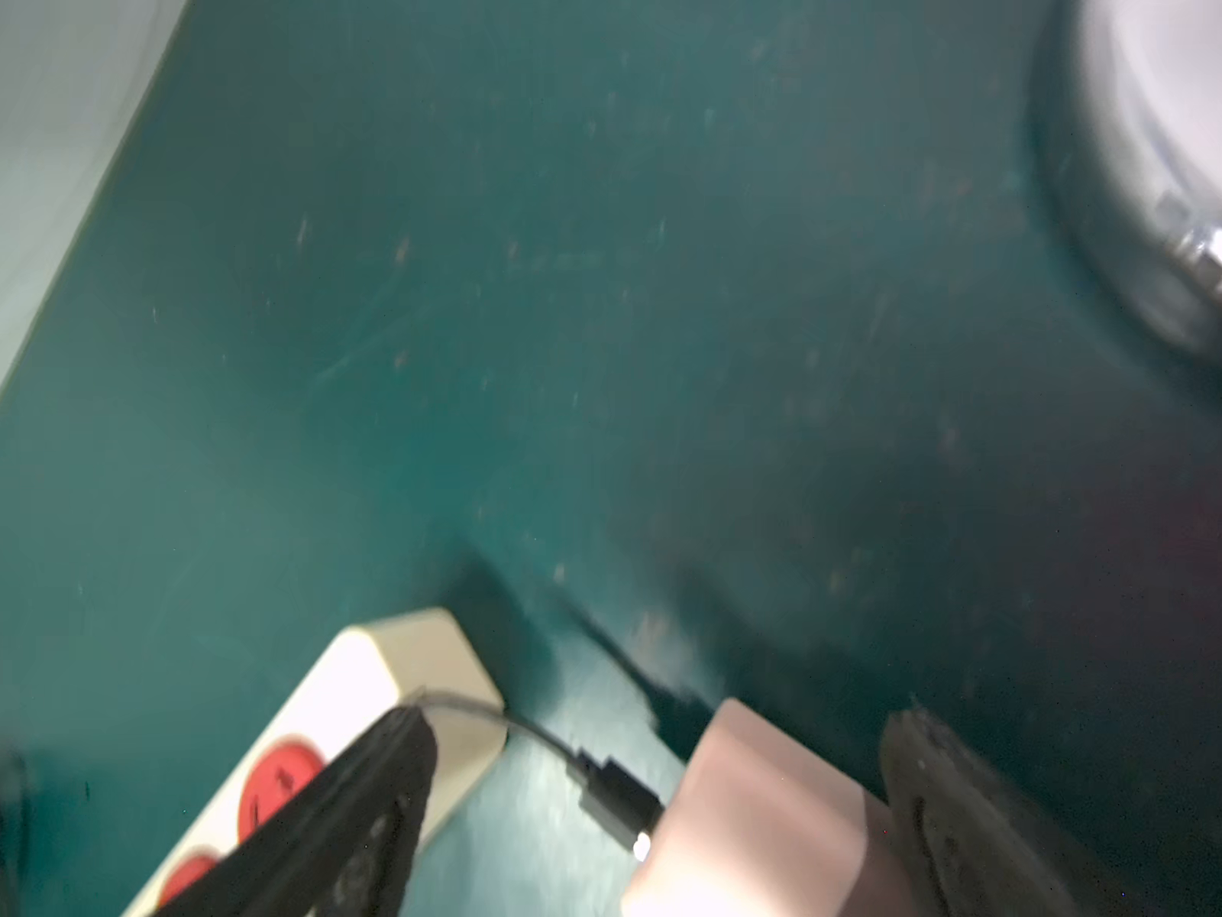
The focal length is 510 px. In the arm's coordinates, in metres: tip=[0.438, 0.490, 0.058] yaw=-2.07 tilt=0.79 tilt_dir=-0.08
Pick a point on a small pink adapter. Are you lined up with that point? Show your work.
Small pink adapter: at (754, 811)
Spot straight below the gripper: (709, 698)
Error right in the image ≈ 0.019 m
Error up in the image ≈ -0.008 m
Image right, in the arm's axes = (cos(yaw), sin(yaw)) = (cos(-2.07), sin(-2.07)) = (-0.479, -0.878)
Image up, in the arm's axes = (-sin(yaw), cos(yaw)) = (0.878, -0.479)
Move = error right × image right + error up × image up = 0.019 × (-0.479, -0.878) + (-0.008) × (0.878, -0.479) = (-0.016, -0.013) m
Goal = tip + move = (0.438, 0.490) + (-0.016, -0.013) = (0.422, 0.477) m
Length of the move = √((-0.016)² + (-0.013)²) = 0.021 m
Lined up (within 0.02 m)? 0.021 ≥ 0.02, so no
